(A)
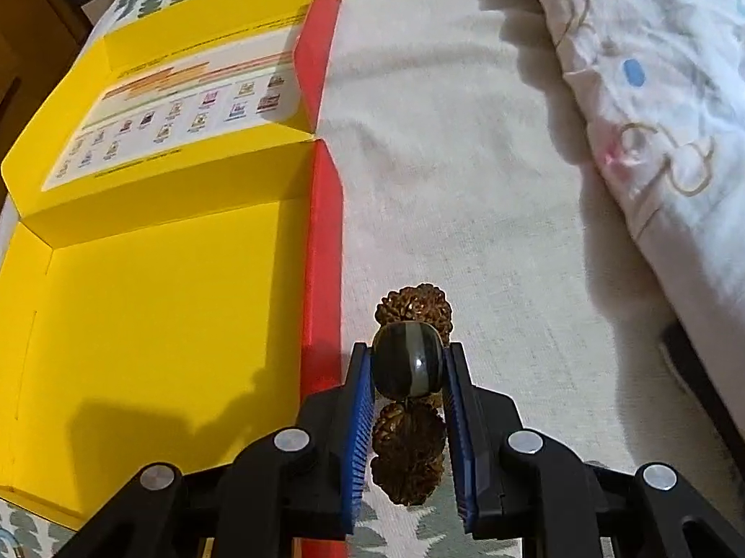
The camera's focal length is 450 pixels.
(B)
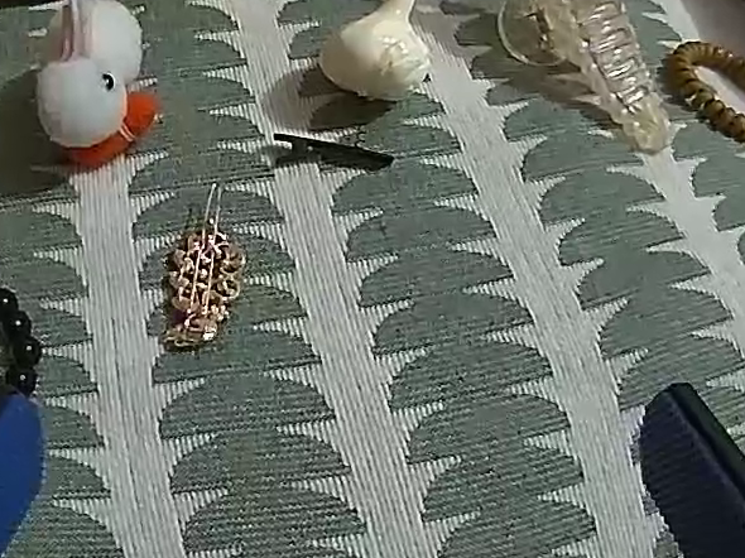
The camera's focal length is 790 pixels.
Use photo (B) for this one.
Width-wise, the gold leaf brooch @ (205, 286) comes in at one inch.
